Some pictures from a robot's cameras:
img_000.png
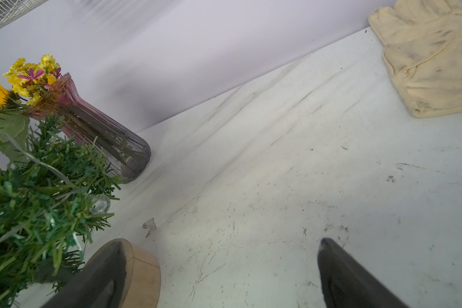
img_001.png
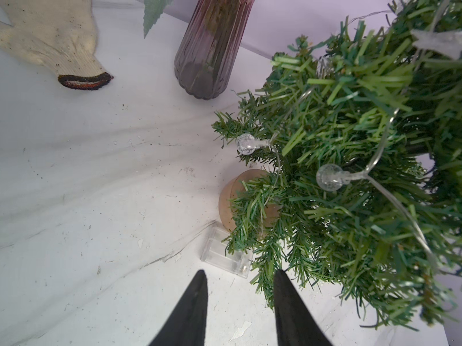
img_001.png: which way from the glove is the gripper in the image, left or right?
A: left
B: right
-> B
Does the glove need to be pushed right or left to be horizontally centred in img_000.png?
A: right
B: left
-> B
